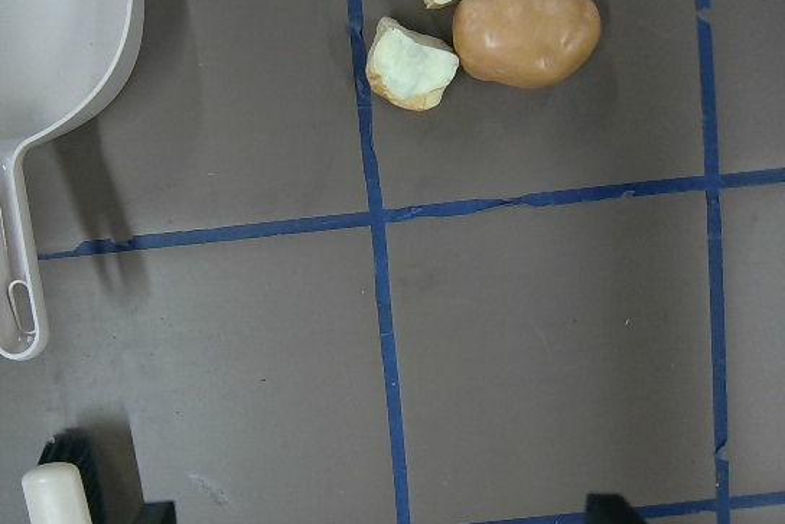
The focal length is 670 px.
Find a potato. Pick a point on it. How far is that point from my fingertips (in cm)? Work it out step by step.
Where the fingertips would meet: at (375, 513), depth ≈ 16.0 cm
Potato: at (527, 32), depth ≈ 42.3 cm
Forward = object depth - fingertip depth = 42.3 - 16.0 = 26.3 cm
Right of the fingertips ≈ 11.5 cm
Down from the fingertips ≈ -20.8 cm
Distance = √(forward² + right² + down²) = √(26.3² + 11.5² + (-20.8)²) = 35.4 cm
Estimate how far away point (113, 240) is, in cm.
48.0
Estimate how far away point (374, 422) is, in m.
0.493
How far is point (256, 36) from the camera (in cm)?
46.3
